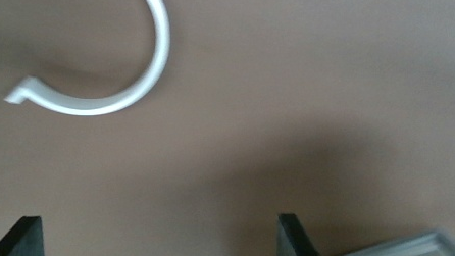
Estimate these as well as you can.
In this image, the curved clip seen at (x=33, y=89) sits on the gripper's left.
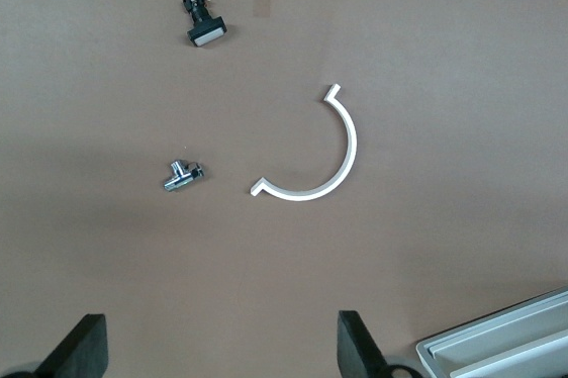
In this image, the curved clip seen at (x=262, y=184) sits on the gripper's right.
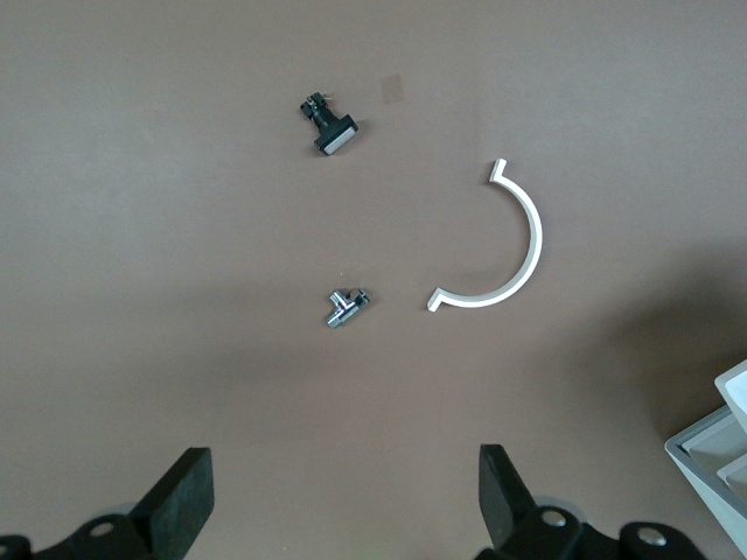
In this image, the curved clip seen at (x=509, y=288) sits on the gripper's right.
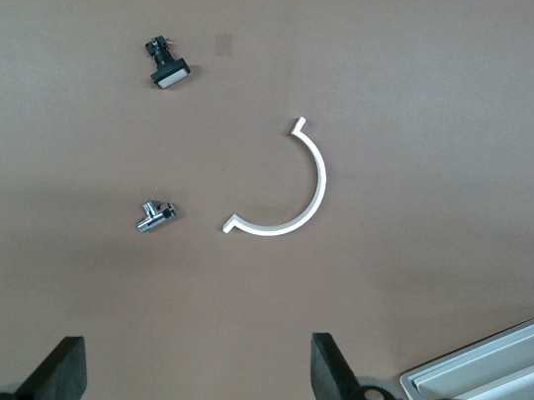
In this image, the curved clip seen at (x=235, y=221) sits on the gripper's right.
